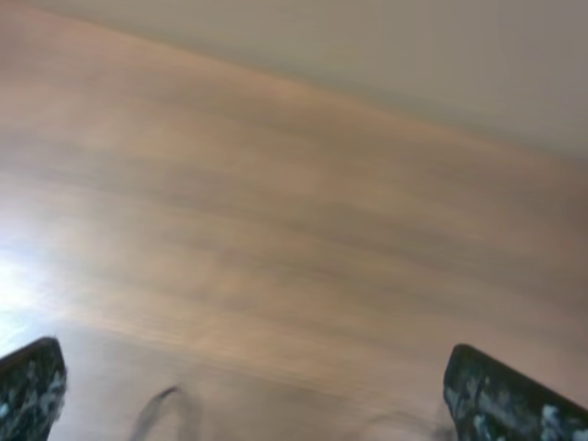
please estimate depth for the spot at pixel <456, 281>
45.1 centimetres
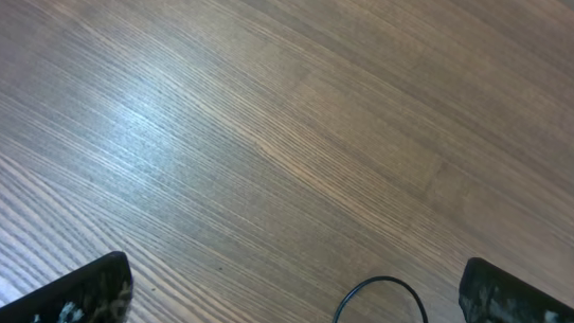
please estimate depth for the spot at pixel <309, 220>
31.4 centimetres
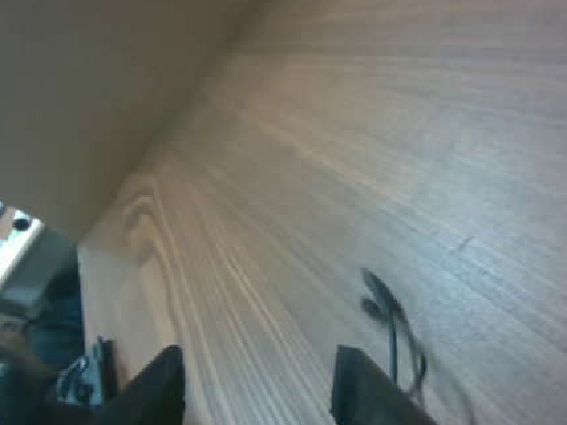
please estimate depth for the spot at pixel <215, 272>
48.5 centimetres
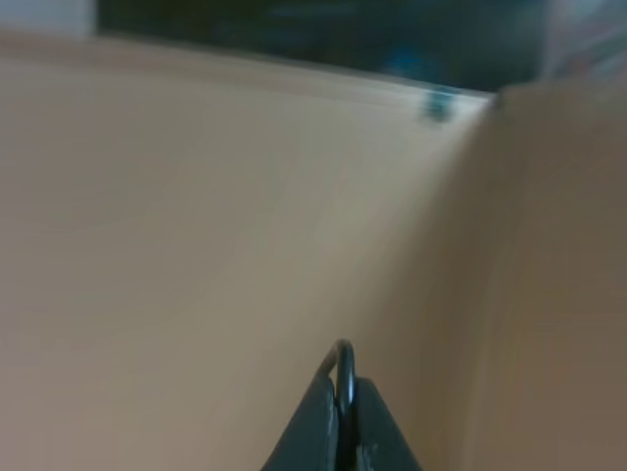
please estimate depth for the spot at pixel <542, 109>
68.6 centimetres
